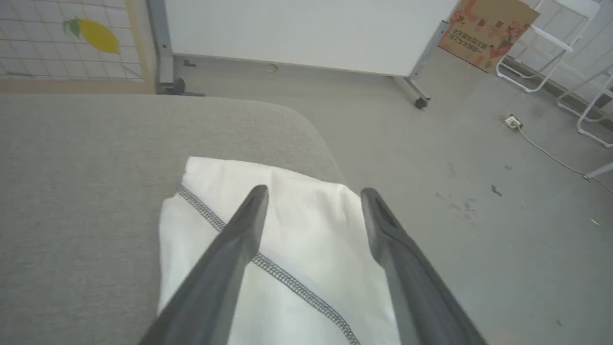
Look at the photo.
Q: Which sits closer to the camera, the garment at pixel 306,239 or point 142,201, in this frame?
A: garment at pixel 306,239
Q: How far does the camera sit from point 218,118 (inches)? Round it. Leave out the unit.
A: 12
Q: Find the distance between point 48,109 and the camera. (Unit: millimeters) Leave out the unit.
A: 249
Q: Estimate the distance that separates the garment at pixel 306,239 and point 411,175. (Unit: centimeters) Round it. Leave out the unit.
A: 81
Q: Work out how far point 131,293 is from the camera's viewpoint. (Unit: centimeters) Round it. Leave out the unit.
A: 17
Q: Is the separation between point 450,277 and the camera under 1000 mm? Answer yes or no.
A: Yes.
